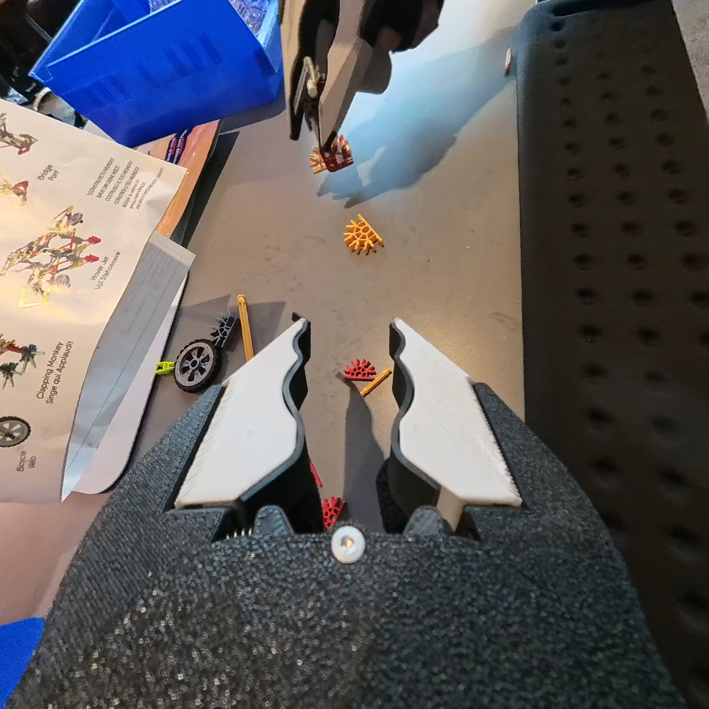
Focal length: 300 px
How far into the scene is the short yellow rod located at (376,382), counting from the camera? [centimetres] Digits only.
20
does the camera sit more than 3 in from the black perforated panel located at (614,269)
Yes.
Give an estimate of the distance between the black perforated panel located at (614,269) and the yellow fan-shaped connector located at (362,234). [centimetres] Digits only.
16
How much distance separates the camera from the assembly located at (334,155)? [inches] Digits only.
10
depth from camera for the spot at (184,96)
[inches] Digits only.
14
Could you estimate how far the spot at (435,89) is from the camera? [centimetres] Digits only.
28
